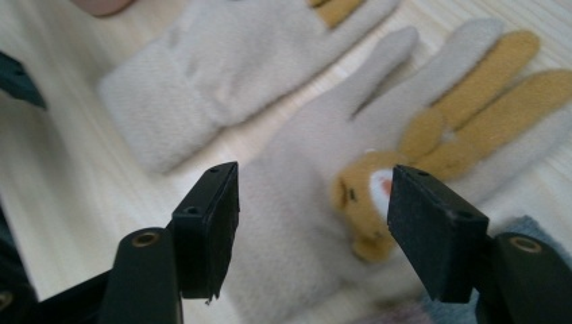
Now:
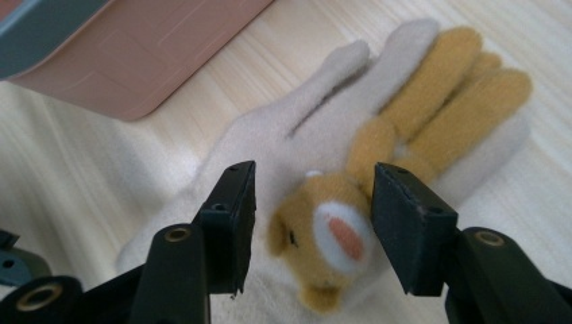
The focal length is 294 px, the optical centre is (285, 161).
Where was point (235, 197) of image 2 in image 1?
on the gripper
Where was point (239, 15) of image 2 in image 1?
out of view
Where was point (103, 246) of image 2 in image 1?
[74, 112]
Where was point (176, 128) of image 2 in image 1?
[141, 22]
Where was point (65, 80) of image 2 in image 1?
out of view
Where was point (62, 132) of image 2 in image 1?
[49, 33]
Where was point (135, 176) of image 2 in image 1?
[106, 59]
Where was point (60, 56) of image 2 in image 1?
out of view
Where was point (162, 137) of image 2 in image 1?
[130, 29]
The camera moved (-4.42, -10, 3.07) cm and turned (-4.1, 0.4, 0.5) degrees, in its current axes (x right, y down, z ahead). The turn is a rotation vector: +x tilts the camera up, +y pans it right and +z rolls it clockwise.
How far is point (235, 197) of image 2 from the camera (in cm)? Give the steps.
In image 1: it moves with the camera, so can't triangulate
Depth ≈ 7.5 cm
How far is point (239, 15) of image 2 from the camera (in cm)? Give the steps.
In image 1: out of view, so can't triangulate
Depth ≈ 16.8 cm
